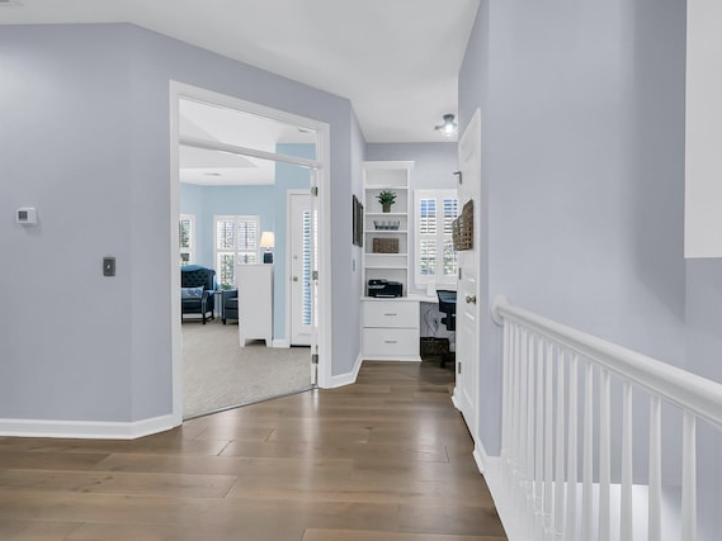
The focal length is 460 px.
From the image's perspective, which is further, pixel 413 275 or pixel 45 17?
pixel 413 275

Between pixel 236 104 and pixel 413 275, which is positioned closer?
pixel 236 104

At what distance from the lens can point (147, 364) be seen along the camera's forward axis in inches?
122

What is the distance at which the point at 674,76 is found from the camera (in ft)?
7.71

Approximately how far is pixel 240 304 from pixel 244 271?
44 cm

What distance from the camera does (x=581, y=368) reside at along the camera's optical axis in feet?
7.46

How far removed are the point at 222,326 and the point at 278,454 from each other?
217 inches

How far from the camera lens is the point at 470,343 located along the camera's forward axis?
10.2 feet

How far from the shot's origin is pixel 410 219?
18.7 feet

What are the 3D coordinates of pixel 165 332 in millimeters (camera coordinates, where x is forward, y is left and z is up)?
(3199, 1345, -429)

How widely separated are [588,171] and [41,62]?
344 cm

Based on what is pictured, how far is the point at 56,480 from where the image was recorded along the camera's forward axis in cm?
246

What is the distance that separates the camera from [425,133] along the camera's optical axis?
5374 millimetres

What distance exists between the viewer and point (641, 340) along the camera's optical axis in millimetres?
2370

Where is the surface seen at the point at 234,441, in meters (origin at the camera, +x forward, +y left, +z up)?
(2.95, 0.81, -1.09)

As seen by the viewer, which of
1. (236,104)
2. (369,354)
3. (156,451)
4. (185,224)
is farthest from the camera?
(185,224)

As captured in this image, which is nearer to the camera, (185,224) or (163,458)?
(163,458)

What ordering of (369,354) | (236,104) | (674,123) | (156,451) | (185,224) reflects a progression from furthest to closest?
1. (185,224)
2. (369,354)
3. (236,104)
4. (156,451)
5. (674,123)

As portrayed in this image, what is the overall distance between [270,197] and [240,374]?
564 centimetres

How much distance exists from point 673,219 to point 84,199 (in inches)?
137

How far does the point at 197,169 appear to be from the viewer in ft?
26.0

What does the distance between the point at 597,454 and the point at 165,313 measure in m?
2.81

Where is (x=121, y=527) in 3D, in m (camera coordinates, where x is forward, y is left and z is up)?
(2.02, 1.04, -1.12)
